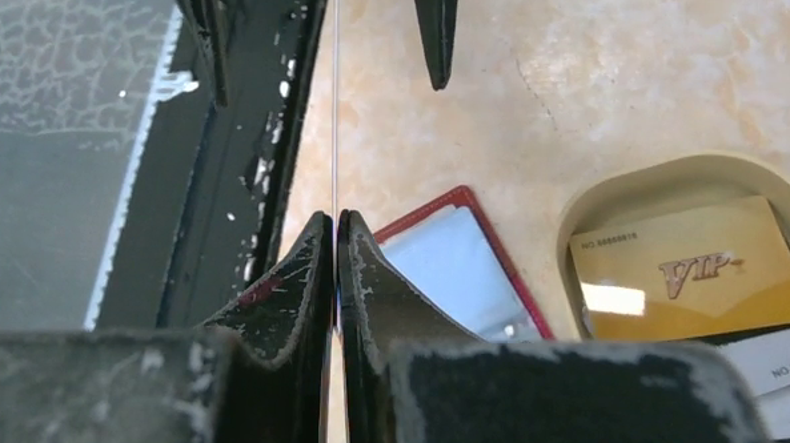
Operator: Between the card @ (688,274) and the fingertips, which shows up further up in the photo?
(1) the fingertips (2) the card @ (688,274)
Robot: 1
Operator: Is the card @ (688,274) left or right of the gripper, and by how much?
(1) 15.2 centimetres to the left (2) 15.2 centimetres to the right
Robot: 2
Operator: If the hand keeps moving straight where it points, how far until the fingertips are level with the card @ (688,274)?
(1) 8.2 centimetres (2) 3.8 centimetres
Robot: 2
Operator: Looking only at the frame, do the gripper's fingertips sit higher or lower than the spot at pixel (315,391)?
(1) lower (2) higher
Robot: 2
